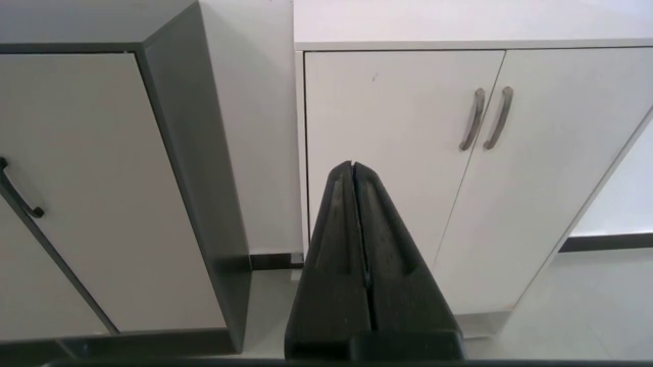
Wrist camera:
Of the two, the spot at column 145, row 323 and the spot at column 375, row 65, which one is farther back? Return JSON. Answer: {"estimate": "spot at column 145, row 323"}
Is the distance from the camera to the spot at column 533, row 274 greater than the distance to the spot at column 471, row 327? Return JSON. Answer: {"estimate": false}
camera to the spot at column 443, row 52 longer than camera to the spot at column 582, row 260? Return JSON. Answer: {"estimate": false}
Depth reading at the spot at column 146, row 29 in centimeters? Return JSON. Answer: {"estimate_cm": 37.3}
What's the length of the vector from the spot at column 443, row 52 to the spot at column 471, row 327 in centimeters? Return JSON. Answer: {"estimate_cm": 65.5}
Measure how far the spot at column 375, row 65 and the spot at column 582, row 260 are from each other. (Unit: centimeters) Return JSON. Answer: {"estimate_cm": 95.2}
